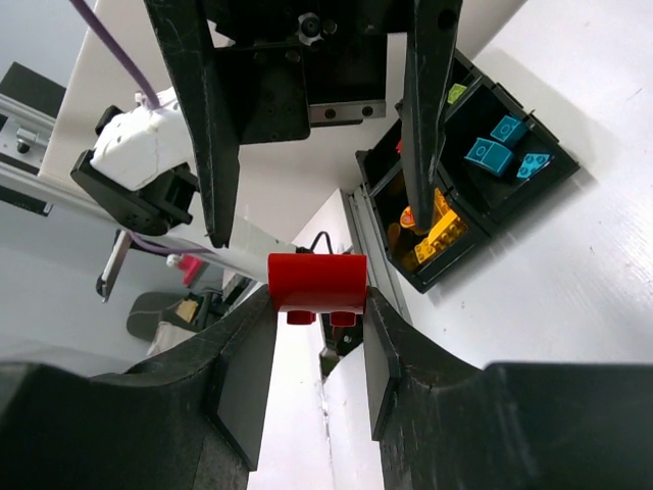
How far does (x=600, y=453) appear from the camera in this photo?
30mm

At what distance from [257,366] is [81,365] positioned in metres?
2.96

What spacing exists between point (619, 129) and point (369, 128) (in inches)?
18.24

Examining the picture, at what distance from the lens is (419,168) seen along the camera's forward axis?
15.5 centimetres

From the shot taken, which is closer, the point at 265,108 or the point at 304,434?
the point at 265,108

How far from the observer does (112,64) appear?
0.67 m

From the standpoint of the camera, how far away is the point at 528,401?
1.26 inches

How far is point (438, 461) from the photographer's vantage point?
5.3cm

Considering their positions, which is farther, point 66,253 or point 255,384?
point 66,253

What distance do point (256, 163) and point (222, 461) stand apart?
0.81m

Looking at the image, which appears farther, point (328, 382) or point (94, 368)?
point (94, 368)

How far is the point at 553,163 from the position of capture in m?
0.43

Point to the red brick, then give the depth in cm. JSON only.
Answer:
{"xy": [316, 283], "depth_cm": 12.7}

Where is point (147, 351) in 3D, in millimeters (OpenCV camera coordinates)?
(-1296, 756, 2744)

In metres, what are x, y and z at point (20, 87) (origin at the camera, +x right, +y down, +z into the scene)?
(-0.735, -0.362, 0.926)

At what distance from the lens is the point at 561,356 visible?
38.9 cm

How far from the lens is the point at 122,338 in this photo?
269.5 centimetres

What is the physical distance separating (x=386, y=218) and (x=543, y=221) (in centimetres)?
21.9
